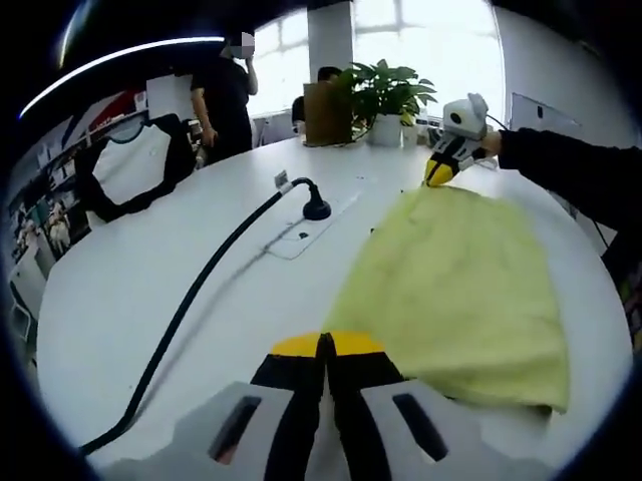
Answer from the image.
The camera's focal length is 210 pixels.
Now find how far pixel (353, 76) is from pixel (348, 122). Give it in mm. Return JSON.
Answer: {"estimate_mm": 200}
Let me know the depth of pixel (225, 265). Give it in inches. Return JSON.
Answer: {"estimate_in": 7.9}
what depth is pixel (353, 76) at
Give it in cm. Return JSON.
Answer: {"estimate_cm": 62.2}
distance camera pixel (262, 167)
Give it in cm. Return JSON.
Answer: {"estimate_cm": 52.2}
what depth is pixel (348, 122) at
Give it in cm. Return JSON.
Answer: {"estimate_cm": 76.0}
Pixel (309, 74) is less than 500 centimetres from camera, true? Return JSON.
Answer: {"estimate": true}
